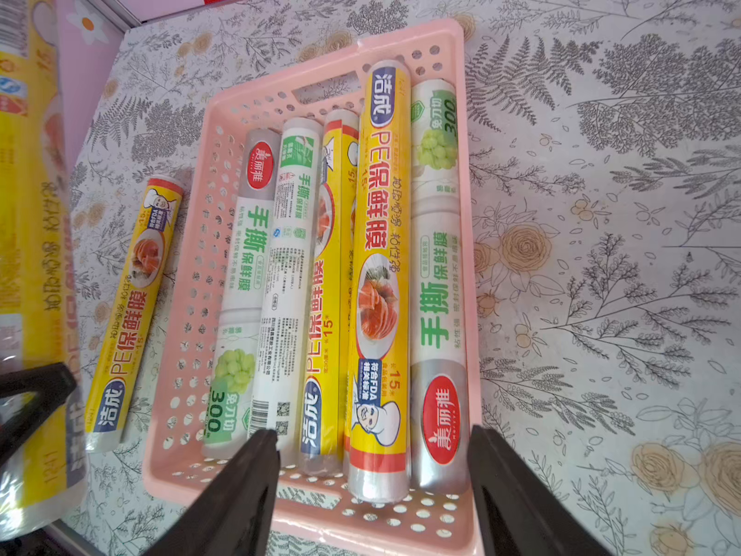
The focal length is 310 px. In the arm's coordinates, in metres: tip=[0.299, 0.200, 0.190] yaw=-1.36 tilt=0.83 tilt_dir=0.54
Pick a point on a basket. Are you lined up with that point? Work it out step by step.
Basket: at (430, 526)
Where the gripper would land if lowered straight down: (435, 413)
Offset right in the image ≈ -0.005 m
Offset up in the image ≈ -0.056 m
Image right, in the arm's axes = (cos(yaw), sin(yaw)) = (cos(-1.36), sin(-1.36)) = (0.209, -0.978)
Image up, in the arm's axes = (-sin(yaw), cos(yaw)) = (0.978, 0.209)
Move = offset right · image right + offset up · image up = -0.005 · (0.209, -0.978) + (-0.056) · (0.978, 0.209) = (-0.056, -0.007) m
Target = tip + move = (0.299, 0.200) + (-0.056, -0.007) = (0.243, 0.193) m
Length of the move = √((-0.056)² + (-0.007)²) = 0.056 m
Lined up (within 0.02 m)? 0.056 ≥ 0.02, so no
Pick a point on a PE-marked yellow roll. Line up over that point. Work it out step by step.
PE-marked yellow roll: at (380, 274)
Where the gripper would land if lowered straight down: (435, 413)
Offset right in the image ≈ -0.029 m
Offset up in the image ≈ 0.086 m
Image right, in the arm's axes = (cos(yaw), sin(yaw)) = (cos(-1.36), sin(-1.36)) = (0.209, -0.978)
Image up, in the arm's axes = (-sin(yaw), cos(yaw)) = (0.978, 0.209)
Move = offset right · image right + offset up · image up = -0.029 · (0.209, -0.978) + 0.086 · (0.978, 0.209) = (0.078, 0.046) m
Target = tip + move = (0.299, 0.200) + (0.078, 0.046) = (0.377, 0.246) m
Length of the move = √(0.078² + 0.046²) = 0.091 m
Lined up before moving (within 0.02 m)? 0.091 ≥ 0.02, so no
